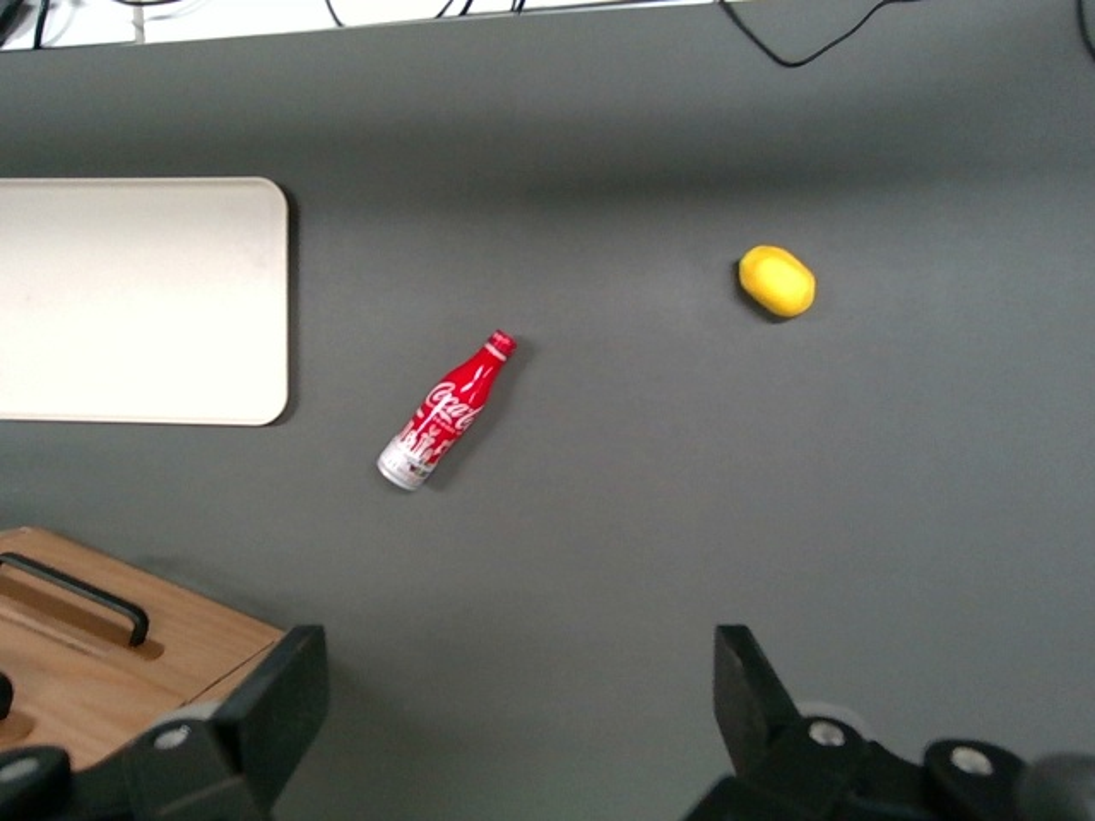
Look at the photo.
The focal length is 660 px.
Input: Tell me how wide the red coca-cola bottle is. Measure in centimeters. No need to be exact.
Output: 5 centimetres
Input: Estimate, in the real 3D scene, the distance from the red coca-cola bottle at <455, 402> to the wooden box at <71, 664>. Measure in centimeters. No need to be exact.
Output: 40 centimetres
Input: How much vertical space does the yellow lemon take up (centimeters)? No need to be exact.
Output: 4 centimetres
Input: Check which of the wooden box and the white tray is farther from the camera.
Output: the white tray
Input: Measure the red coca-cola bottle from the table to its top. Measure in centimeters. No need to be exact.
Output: 4 centimetres
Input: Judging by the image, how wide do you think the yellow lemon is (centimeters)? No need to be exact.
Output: 6 centimetres
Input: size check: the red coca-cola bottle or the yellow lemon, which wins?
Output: the red coca-cola bottle
